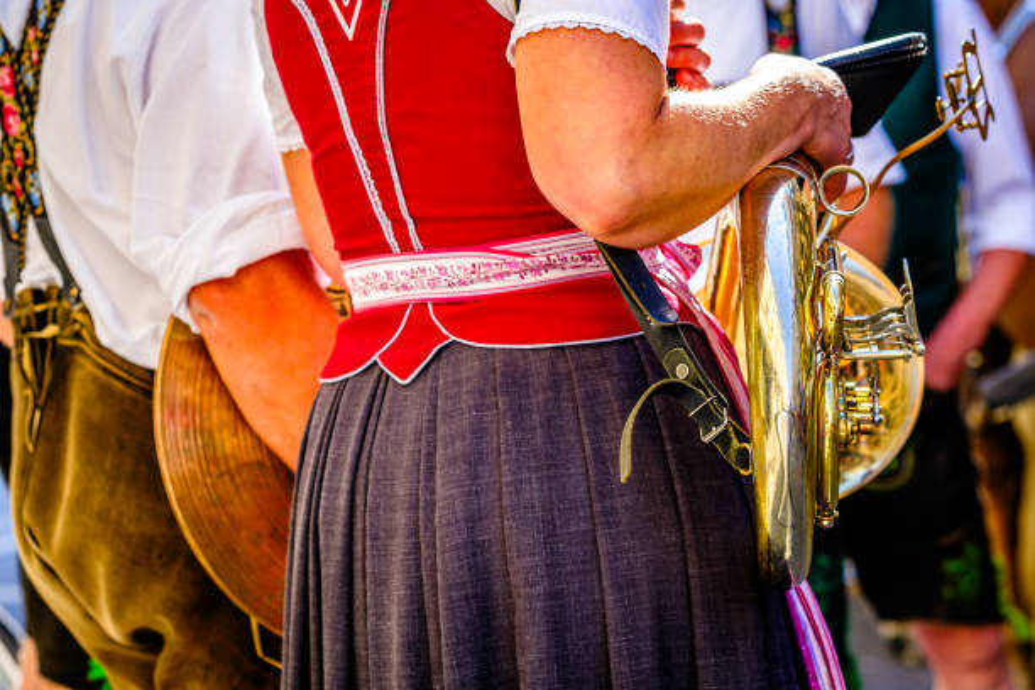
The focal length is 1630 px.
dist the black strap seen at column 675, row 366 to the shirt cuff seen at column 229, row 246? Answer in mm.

approx. 699 mm

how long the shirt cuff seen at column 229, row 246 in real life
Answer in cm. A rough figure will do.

approx. 17 cm

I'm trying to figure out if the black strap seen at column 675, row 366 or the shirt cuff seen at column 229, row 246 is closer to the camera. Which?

the black strap

